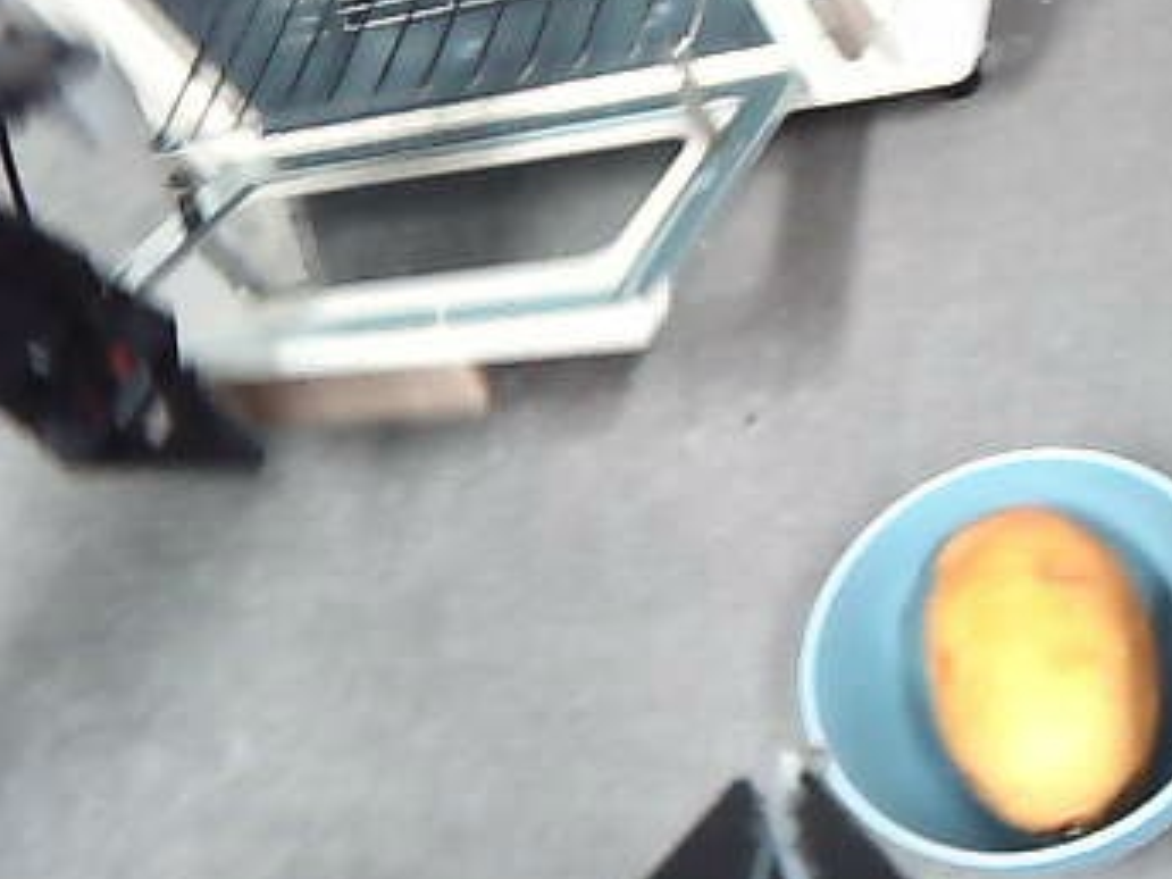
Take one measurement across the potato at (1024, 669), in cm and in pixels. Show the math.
True span ≈ 6.1 cm
Opposite edges: (924, 669), (1160, 669)
Span in the image = 1160 − 924 = 236 px
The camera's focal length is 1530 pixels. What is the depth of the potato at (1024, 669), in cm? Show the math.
Distance = focal length × true span ÷ span in the image = 1530 × 6.1 ÷ 236 = 39.5 cm
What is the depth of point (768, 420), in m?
0.550
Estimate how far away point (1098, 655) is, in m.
0.389
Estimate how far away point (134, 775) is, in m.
0.583
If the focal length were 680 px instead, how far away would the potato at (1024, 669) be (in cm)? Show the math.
Distance = focal length × true span ÷ span in the image = 680 × 6.1 ÷ 236 = 17.6 cm
